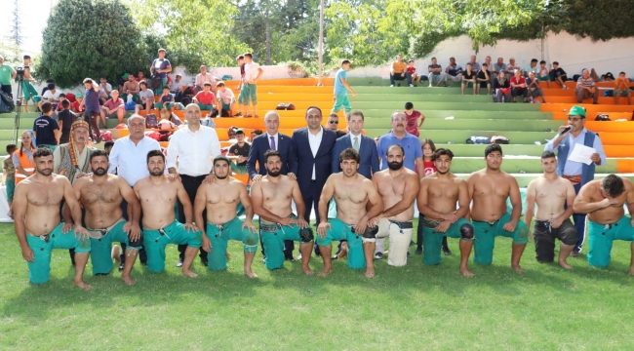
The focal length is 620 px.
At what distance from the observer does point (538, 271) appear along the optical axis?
277 inches

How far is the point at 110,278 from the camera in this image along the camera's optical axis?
22.0 ft

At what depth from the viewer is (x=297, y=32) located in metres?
39.1

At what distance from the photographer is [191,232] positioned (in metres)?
6.80

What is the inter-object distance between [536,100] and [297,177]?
1332cm

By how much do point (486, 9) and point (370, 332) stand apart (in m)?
18.0

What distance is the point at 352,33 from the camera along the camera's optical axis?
114 ft

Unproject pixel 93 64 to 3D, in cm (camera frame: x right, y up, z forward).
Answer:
(-648, 321, 1783)

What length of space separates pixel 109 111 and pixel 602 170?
11586mm

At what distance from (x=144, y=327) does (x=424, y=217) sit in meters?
3.53

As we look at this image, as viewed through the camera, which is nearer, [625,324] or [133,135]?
[625,324]

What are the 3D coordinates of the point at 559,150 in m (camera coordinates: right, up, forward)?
(3.23, 0.33, 8.21)

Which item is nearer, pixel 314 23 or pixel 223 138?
pixel 223 138

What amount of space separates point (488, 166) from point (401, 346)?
3.17 meters

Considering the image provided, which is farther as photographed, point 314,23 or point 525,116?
point 314,23

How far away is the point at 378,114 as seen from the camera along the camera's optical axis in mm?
17094

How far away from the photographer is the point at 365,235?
22.7 ft

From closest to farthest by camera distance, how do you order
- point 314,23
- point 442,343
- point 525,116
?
point 442,343 → point 525,116 → point 314,23

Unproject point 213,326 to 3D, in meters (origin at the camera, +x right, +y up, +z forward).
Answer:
(-0.89, -1.29, 5.25)

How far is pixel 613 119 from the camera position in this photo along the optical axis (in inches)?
681

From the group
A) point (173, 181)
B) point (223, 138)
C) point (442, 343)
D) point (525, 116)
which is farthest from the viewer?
point (525, 116)

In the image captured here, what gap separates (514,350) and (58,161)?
18.4ft

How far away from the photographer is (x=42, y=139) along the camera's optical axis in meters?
9.93
